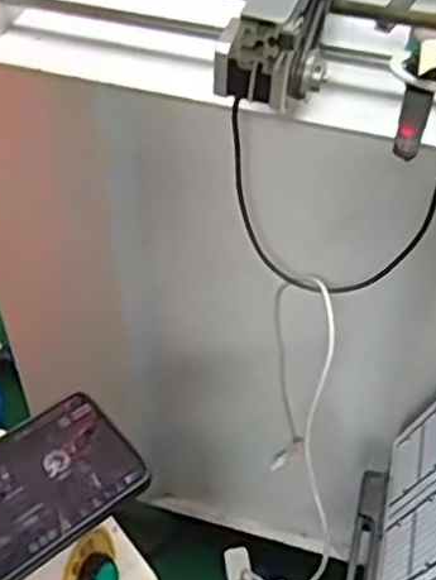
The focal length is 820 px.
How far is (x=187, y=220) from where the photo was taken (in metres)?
0.763

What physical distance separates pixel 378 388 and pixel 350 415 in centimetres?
6.0

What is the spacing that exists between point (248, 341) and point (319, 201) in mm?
243

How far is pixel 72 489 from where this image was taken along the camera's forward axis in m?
0.464

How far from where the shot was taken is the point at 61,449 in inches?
18.86

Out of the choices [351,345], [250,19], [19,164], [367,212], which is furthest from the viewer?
[19,164]

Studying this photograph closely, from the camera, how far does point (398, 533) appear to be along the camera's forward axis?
67.6 centimetres

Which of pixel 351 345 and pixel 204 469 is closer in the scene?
pixel 351 345

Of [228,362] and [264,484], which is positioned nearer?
[228,362]

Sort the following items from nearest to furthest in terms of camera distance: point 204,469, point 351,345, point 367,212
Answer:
1. point 367,212
2. point 351,345
3. point 204,469

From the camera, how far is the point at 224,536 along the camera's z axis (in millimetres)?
1134

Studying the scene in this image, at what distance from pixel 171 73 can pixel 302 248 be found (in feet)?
0.623

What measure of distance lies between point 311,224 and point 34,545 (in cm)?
36.0

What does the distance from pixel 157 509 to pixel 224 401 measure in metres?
0.275

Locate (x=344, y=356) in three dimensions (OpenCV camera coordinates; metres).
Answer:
(0.135, 0.071, 0.879)

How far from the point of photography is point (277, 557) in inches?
43.52

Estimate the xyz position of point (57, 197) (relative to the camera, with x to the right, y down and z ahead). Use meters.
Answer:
(-0.196, -0.113, 1.002)

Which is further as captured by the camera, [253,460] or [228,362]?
[253,460]

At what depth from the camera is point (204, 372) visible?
0.951 metres

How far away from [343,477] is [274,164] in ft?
1.505

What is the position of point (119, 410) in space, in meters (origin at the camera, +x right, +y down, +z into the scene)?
(-0.127, 0.154, 1.084)

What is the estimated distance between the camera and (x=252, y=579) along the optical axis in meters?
1.116

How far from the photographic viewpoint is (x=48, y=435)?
486 mm
